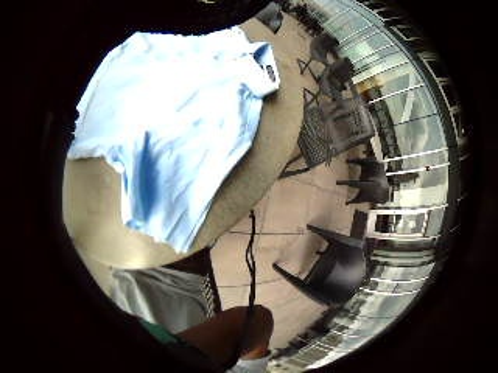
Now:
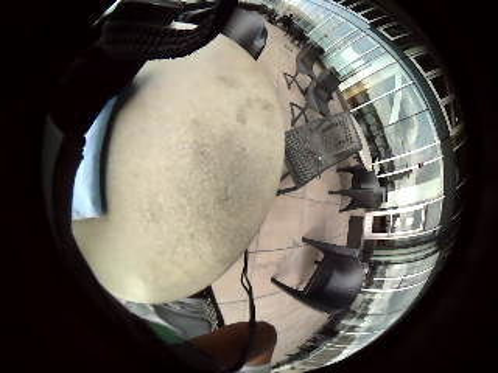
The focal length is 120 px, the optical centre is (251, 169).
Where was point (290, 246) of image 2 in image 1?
[294, 232]
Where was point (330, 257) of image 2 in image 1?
[335, 246]
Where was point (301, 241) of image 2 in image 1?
[305, 228]
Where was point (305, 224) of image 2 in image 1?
[311, 212]
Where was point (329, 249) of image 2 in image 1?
[334, 238]
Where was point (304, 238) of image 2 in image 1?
[308, 225]
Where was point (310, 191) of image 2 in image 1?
[318, 179]
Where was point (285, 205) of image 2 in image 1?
[292, 189]
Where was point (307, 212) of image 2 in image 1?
[314, 199]
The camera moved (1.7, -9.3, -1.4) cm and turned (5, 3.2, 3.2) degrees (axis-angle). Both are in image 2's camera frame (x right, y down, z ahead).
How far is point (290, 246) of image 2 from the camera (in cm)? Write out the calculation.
Match in image 1: (294, 232)
Lens distortion: too large to triangulate
Depth by eye ≈ 119.3 cm
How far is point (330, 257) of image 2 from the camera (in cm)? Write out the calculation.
Match in image 1: (335, 246)
Lens distortion: too large to triangulate
Depth by eye ≈ 86.8 cm
